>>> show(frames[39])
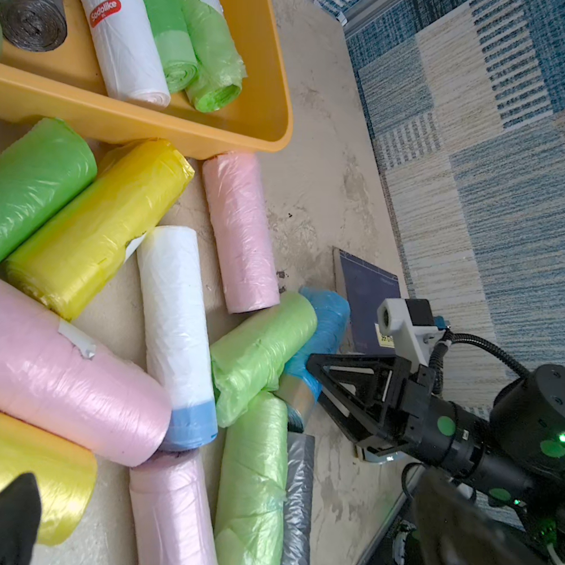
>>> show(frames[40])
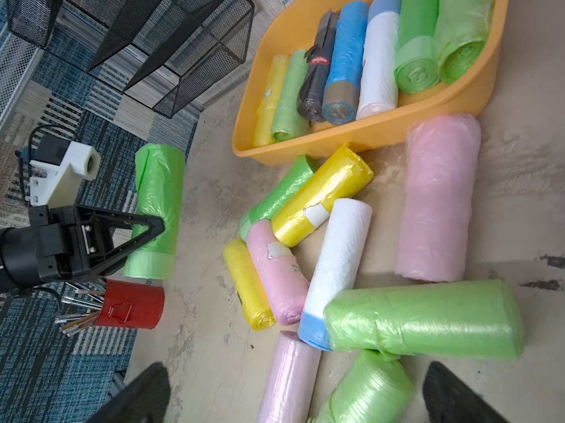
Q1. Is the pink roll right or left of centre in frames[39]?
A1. left

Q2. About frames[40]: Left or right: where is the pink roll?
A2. right

